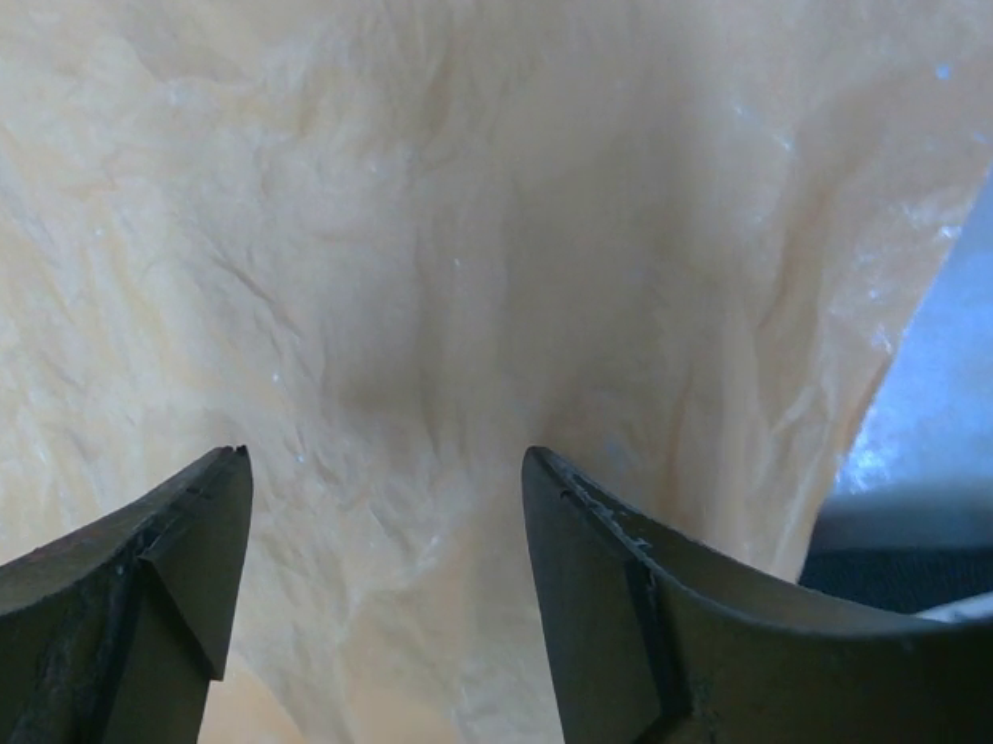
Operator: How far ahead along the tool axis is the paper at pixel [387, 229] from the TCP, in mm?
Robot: About 43 mm.
